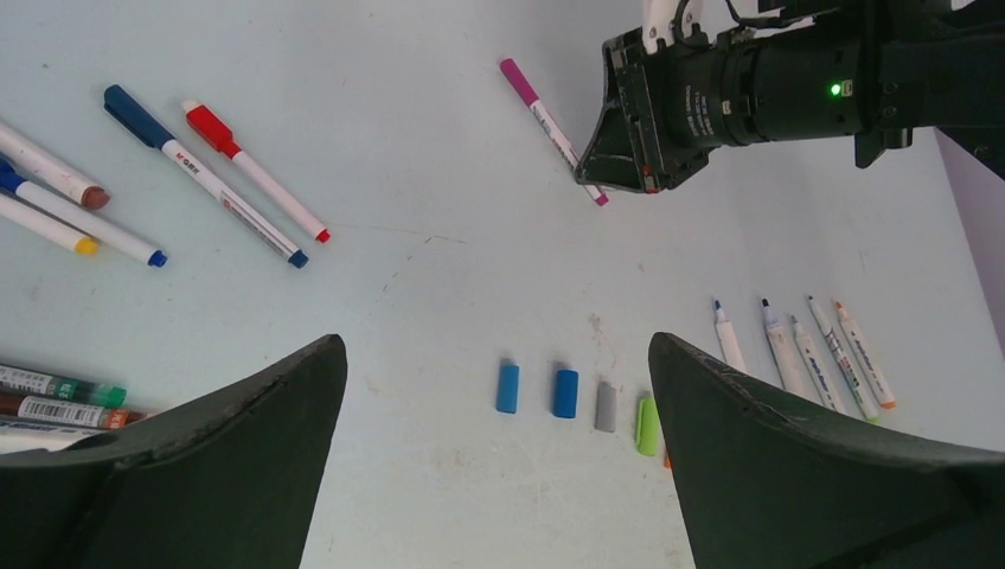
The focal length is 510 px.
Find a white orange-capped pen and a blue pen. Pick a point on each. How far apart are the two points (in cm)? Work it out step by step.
White orange-capped pen: pixel (207, 125), depth ≈ 29.5 cm
Blue pen: pixel (123, 107), depth ≈ 28.0 cm
Gap across the image ≈ 3.9 cm
Depth gap = 29.5 - 28.0 = 1.5 cm
Total distance = √(gap across the image² + depth gap²) = √(3.9² + 1.5²) = 4.2 cm
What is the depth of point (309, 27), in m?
0.355
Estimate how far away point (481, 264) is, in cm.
35.7
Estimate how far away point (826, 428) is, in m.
0.079
